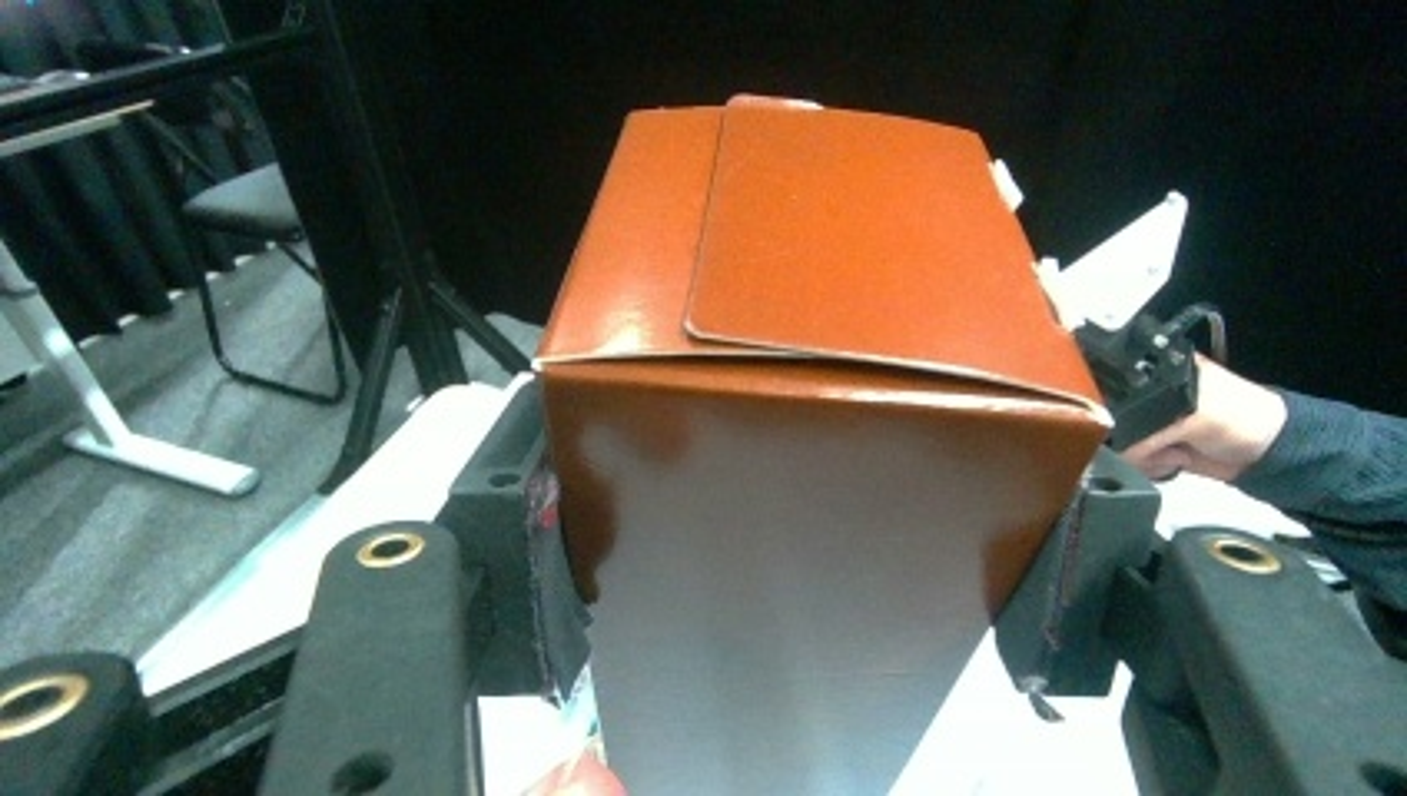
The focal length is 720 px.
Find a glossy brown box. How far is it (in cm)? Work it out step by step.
Position in the image: (827, 412)
Opposite edges: (555, 449), (1093, 449)
Size in the image = 1093 - 555 = 538 px
True size ≈ 5.3 cm
Depth = focal length · true size / size in the image = 720 · 5.3 / 538 = 7.1 cm
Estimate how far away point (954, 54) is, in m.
1.04
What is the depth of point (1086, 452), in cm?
7.0
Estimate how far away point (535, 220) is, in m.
1.56
